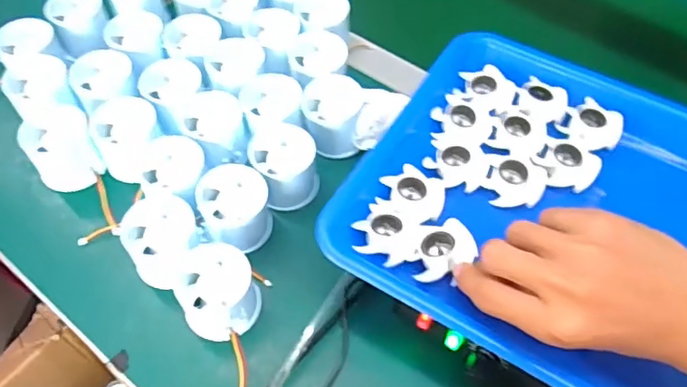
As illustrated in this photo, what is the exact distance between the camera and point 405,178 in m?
0.379

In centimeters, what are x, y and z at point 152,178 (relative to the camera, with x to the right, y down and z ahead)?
(-15.3, -1.2, 42.9)

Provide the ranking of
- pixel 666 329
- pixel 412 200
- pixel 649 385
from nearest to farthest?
pixel 666 329 → pixel 649 385 → pixel 412 200

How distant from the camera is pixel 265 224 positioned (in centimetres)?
44.2

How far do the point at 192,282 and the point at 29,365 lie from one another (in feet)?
1.503

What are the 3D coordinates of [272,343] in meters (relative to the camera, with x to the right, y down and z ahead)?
(-0.052, 0.111, 0.401)

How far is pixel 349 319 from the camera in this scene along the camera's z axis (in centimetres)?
40.1

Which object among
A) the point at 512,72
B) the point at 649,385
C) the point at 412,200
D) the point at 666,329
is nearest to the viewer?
the point at 666,329

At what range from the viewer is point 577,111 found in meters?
0.421

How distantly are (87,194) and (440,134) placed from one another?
303mm

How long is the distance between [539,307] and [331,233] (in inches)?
5.32

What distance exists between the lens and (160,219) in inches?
16.04

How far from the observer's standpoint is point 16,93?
469mm

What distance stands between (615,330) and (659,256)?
0.154 ft

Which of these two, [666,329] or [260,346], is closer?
[666,329]

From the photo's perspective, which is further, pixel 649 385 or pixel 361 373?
pixel 361 373

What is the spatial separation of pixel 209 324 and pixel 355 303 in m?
0.107

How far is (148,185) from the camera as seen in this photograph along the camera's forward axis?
42.6cm

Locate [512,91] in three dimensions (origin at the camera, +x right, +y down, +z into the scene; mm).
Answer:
(135, -81, 433)

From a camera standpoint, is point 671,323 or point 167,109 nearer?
point 671,323

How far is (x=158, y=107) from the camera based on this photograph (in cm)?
46.0

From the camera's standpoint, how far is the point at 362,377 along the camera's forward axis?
38.8 centimetres

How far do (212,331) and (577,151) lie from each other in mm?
293
